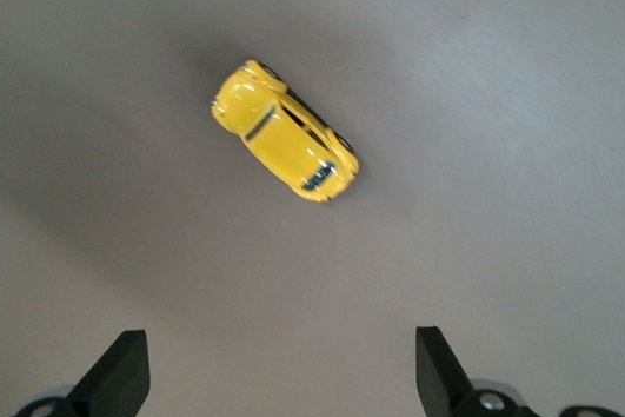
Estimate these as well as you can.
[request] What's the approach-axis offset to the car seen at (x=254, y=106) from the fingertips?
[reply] About 13 cm
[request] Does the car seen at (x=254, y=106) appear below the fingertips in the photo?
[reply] No
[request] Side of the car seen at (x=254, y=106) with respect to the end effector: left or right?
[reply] Left
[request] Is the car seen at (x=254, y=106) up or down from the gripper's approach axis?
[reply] Up
